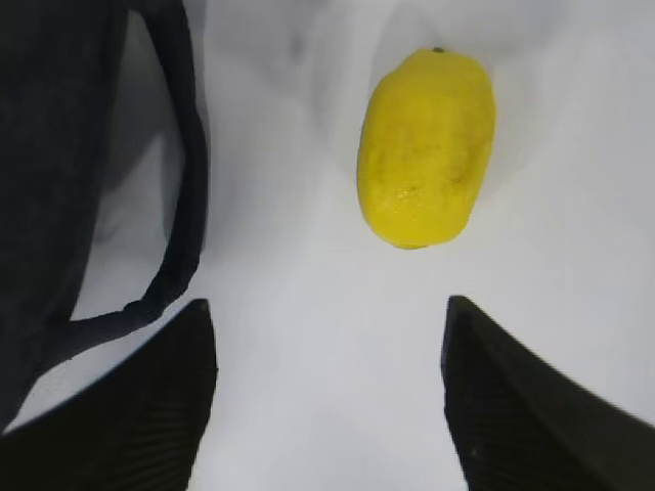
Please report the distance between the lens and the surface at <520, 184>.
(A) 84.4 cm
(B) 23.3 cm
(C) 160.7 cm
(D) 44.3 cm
(B) 23.3 cm
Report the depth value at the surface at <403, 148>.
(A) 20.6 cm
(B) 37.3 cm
(A) 20.6 cm
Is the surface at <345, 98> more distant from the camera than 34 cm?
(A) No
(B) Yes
(A) No
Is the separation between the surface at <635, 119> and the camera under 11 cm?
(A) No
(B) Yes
(A) No
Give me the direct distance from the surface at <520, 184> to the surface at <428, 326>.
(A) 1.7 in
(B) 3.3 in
(B) 3.3 in
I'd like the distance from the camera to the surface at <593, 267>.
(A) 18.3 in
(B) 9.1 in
(B) 9.1 in
